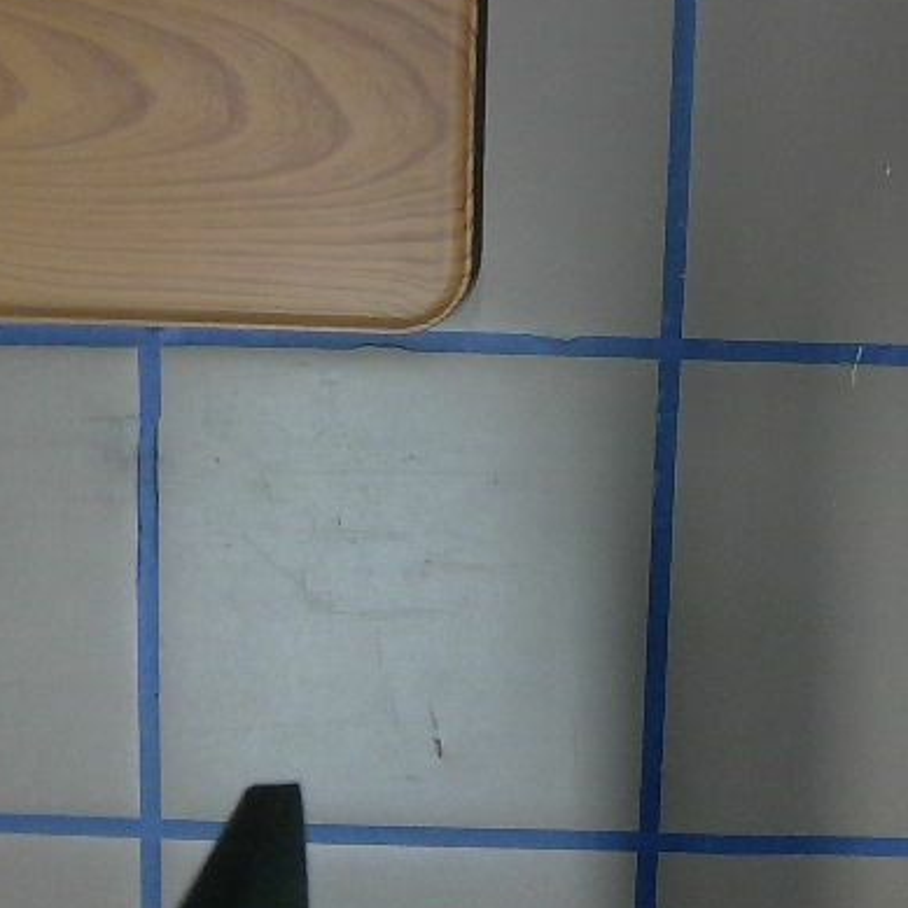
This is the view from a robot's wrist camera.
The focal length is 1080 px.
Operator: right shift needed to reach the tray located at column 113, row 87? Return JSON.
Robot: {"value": false}
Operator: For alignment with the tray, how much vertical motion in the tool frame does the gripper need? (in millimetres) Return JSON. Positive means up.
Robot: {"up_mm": 168}
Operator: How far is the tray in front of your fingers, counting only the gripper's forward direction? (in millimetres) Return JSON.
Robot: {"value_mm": 345}
